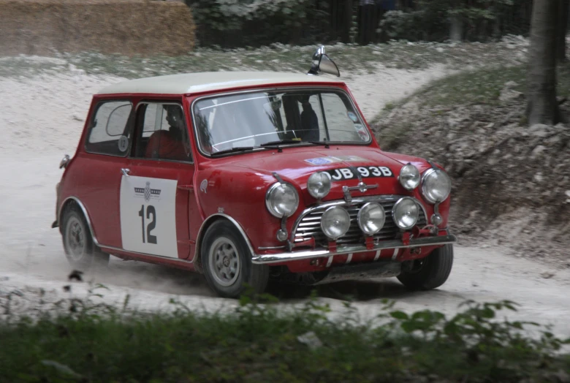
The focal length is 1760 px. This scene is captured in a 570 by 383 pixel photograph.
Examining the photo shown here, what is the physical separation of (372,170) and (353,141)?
196 cm

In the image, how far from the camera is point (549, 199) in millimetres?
19172

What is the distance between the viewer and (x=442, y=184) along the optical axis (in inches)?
518

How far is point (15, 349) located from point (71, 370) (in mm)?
861

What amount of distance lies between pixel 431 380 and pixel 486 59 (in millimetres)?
32752

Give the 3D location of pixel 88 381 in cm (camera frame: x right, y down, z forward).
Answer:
(-92, 89, 823)

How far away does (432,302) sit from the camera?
13062mm

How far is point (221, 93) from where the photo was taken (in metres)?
14.1

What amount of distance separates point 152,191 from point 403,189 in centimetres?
236

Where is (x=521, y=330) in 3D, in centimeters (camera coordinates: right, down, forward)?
(130, 77, 967)

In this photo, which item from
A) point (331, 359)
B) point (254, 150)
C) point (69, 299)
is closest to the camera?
point (331, 359)

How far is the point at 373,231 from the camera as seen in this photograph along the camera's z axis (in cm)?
1242

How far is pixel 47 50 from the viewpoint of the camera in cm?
4269

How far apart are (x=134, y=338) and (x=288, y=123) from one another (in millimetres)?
5336

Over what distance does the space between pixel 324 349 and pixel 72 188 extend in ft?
26.6

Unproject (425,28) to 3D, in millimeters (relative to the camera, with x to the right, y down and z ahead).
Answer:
(4064, -4719, 50844)

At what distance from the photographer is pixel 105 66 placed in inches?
1560

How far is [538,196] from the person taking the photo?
19.4m

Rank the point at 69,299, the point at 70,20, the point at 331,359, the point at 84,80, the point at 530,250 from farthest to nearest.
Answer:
the point at 70,20 > the point at 84,80 > the point at 530,250 > the point at 69,299 > the point at 331,359

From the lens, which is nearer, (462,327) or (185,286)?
(462,327)

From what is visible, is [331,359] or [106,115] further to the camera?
[106,115]

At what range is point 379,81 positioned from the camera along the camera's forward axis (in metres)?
38.8
